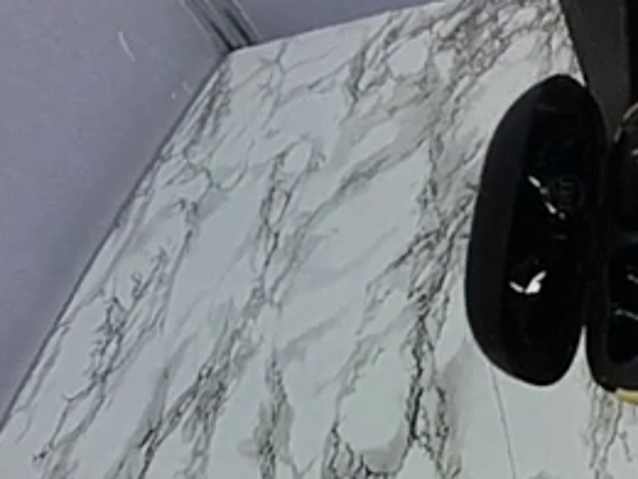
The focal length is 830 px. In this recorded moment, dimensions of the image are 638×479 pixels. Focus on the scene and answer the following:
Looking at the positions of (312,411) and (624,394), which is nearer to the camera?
(624,394)

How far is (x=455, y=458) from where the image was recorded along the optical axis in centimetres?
39.1

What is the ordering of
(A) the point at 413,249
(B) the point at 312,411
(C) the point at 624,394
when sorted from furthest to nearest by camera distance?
(A) the point at 413,249 → (B) the point at 312,411 → (C) the point at 624,394

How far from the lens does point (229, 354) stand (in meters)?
0.538

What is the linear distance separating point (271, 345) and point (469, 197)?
0.155 m

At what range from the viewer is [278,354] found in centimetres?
51.1

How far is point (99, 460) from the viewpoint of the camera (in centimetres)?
54.6

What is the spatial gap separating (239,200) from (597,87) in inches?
20.31

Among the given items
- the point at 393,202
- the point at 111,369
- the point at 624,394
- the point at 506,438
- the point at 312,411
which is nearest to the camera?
the point at 624,394

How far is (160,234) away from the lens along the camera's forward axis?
69.2cm

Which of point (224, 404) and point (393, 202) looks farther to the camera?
point (393, 202)

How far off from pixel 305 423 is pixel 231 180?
0.275 meters

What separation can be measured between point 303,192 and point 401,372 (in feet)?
0.675

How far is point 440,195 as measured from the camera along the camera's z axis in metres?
0.527

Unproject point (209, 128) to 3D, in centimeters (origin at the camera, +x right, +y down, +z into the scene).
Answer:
(-10.3, -10.4, 77.1)

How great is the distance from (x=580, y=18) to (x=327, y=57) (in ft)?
1.941

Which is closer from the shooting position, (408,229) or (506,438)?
(506,438)

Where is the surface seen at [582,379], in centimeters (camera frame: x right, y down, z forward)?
(12.6, 6.6, 37.9)

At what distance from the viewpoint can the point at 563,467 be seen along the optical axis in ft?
1.163

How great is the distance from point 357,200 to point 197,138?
0.839 feet

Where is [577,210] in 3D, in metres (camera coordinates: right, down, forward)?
(0.044, -0.006, 0.138)

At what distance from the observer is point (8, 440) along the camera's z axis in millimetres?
629

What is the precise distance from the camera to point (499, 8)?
643 mm
